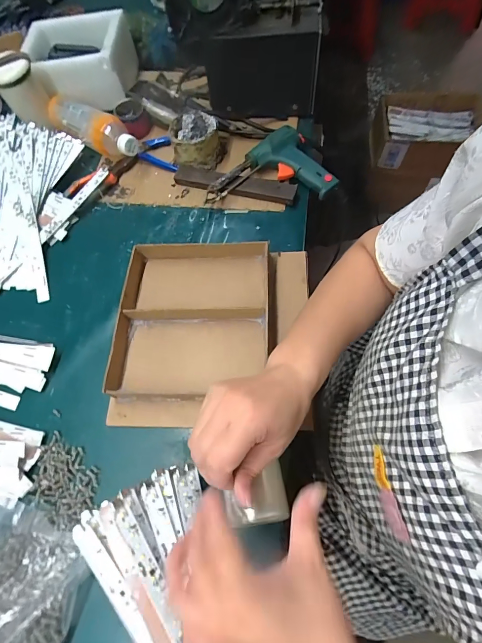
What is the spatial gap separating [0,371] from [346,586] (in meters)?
0.521

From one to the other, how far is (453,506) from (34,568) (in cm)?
40.4

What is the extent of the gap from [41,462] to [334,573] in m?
0.378

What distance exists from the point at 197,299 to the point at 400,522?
36.9 centimetres

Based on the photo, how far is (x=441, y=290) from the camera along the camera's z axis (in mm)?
250

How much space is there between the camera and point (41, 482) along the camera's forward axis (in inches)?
15.71

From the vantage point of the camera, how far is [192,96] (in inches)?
23.72

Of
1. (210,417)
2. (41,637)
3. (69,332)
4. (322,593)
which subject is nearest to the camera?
(322,593)

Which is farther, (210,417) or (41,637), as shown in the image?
(41,637)

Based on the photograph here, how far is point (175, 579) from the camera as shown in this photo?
0.842ft

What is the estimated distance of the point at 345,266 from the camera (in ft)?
1.318

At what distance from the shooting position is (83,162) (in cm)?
60.2

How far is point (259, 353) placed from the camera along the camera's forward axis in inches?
17.54

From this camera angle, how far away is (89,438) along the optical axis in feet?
1.379

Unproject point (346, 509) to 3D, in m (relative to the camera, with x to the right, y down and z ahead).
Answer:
(0.131, 0.234, 0.418)

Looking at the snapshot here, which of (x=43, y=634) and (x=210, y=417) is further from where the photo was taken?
(x=43, y=634)

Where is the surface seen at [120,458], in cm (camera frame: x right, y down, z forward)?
(-14.6, 16.5, 40.9)

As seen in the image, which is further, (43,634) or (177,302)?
(177,302)

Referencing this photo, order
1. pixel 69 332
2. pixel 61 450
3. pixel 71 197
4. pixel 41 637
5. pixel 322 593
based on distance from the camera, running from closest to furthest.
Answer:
pixel 322 593 < pixel 41 637 < pixel 61 450 < pixel 69 332 < pixel 71 197

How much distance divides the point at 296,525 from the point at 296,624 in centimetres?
5.3

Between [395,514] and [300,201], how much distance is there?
0.433 meters

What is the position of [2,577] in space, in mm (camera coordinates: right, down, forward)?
(-249, 268, 352)

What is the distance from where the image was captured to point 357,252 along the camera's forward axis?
0.401m
